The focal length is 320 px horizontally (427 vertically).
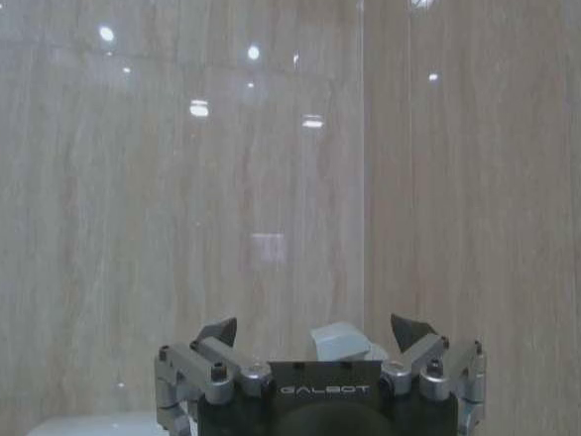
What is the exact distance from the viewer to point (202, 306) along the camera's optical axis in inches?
31.11

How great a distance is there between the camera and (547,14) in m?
0.347

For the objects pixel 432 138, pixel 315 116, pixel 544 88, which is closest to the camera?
pixel 544 88

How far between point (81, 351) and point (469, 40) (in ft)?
2.917

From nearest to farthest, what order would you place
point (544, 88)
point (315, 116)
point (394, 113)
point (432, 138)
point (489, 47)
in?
point (544, 88) < point (489, 47) < point (432, 138) < point (394, 113) < point (315, 116)

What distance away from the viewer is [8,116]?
30.64 inches

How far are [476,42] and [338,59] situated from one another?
49.6 centimetres

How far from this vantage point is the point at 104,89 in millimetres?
815

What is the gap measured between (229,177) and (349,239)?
33.8 cm

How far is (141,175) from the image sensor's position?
0.808m

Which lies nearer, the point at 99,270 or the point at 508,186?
the point at 508,186

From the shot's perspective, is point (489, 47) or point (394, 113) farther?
point (394, 113)

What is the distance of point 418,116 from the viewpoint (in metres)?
0.611

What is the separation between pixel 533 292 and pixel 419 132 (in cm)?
32.0

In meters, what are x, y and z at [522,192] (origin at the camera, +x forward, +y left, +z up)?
(0.364, -0.271, 0.022)

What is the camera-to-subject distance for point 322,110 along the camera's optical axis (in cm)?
89.4

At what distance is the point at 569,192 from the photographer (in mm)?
309

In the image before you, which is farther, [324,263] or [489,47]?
[324,263]

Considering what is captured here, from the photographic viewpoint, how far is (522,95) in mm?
372

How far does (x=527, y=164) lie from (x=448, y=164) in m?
0.152

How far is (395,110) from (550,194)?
420mm

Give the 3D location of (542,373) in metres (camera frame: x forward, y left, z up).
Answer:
(0.325, -0.267, -0.123)

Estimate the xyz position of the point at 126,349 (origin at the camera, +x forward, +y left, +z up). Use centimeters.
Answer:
(75.0, 37.4, -22.6)
